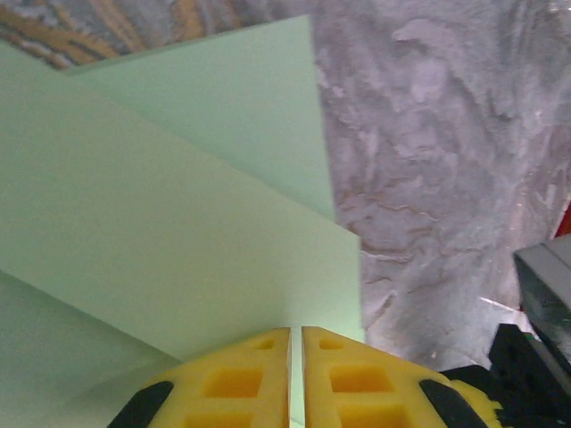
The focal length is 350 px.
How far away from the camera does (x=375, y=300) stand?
0.459ft

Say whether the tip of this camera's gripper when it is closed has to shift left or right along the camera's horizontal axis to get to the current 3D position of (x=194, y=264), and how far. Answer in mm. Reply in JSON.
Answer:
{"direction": "left", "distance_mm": 23}

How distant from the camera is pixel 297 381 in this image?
0.111m

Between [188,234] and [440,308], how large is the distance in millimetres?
160

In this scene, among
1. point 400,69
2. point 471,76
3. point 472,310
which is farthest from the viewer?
point 472,310

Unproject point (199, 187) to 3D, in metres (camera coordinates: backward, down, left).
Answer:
(-0.076, -0.006, 0.020)

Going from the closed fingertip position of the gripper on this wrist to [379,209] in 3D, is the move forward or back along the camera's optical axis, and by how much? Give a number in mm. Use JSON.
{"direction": "forward", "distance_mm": 33}

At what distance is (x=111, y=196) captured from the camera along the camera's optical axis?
6.4cm

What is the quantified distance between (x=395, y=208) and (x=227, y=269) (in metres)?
0.075

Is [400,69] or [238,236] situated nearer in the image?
[238,236]

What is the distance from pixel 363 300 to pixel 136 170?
99 millimetres

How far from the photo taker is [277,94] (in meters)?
0.083

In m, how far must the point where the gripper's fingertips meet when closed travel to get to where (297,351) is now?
0.017

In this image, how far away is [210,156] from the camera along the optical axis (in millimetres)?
75

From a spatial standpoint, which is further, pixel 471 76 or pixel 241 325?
pixel 471 76

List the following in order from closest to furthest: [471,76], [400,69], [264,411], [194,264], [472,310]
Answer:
1. [264,411]
2. [194,264]
3. [400,69]
4. [471,76]
5. [472,310]

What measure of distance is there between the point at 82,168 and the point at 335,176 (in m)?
0.067

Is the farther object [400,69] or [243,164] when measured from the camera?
[400,69]

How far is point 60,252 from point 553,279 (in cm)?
13.9

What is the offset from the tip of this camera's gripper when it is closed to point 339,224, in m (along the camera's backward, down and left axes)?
(-0.020, -0.032, -0.015)

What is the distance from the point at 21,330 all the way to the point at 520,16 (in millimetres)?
218

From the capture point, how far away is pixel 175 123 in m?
0.069

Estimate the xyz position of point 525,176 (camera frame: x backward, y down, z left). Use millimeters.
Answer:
(-230, -25, -157)

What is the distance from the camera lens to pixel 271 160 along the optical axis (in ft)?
0.287

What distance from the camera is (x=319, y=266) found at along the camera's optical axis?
10.9cm

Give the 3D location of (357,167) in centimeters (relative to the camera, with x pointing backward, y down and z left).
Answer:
(-11.1, -1.5, -2.1)

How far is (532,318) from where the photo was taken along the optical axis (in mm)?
142
